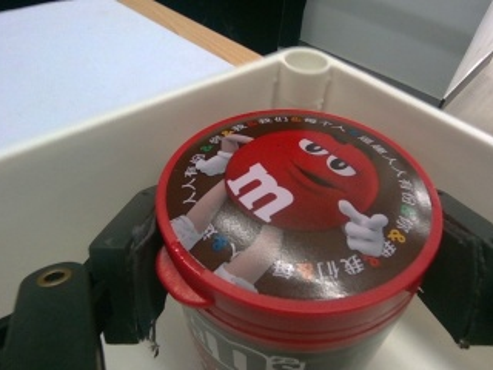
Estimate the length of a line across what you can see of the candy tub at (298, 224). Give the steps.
True span: about 4.8 cm
Edge pixels: (165, 239), (439, 239)
Span in pixels = 439 - 165 = 274 px
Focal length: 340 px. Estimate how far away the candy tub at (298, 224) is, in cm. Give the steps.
Depth = focal length * true span / span in pixels = 340 * 4.8 / 274 = 6.0 cm
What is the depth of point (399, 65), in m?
1.419
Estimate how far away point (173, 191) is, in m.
0.066
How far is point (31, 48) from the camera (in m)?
0.284
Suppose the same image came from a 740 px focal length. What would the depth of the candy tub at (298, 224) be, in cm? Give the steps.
Depth = focal length * true span / span in pixels = 740 * 4.8 / 274 = 13.0 cm
